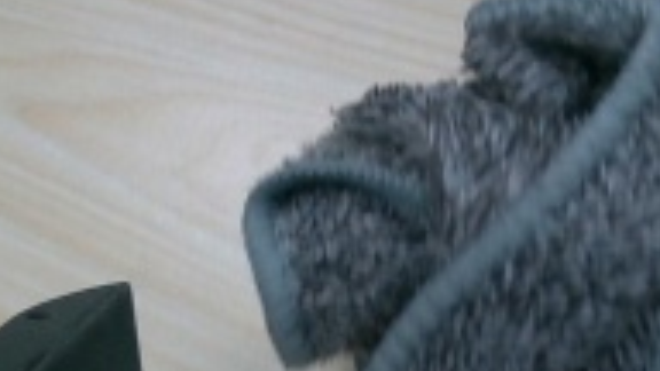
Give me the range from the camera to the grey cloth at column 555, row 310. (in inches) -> 3.7 inches.
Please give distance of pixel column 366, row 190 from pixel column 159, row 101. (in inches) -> 5.2 inches.
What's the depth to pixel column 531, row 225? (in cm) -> 9.4 centimetres.
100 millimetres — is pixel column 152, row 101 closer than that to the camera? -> No.
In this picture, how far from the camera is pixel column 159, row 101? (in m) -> 0.228 metres.
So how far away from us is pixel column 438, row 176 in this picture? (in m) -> 0.105 metres.
